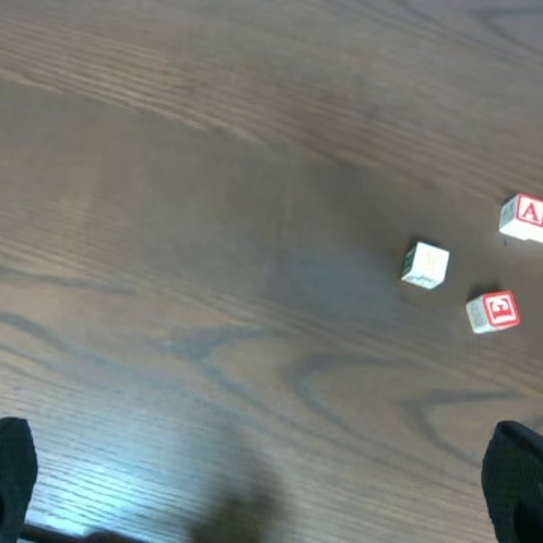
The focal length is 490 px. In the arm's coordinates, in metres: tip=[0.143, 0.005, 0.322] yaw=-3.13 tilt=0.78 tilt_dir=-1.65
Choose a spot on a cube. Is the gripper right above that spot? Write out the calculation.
Cube: pixel (490, 309)
Where the gripper would land: (217, 434)
Gap right in the image ≈ 0.236 m
Gap up in the image ≈ 0.107 m
Image right, in the arm's axes = (cos(yaw), sin(yaw)) = (cos(-3.13), sin(-3.13)) = (-1.000, -0.012)
Image up, in the arm's axes = (-sin(yaw), cos(yaw)) = (0.012, -1.000)
Move = gap right * image right + gap up * image up = 0.236 * (-1.000, -0.012) + 0.107 * (0.012, -1.000) = (-0.235, -0.110) m
Goal = tip + move = (0.143, 0.005) + (-0.235, -0.110) = (-0.092, -0.105) m
Length of the move = sqrt((-0.235)^2 + (-0.110)^2) = 0.259 m
Lined up (within 0.02 m)? 0.259 >= 0.02, so no
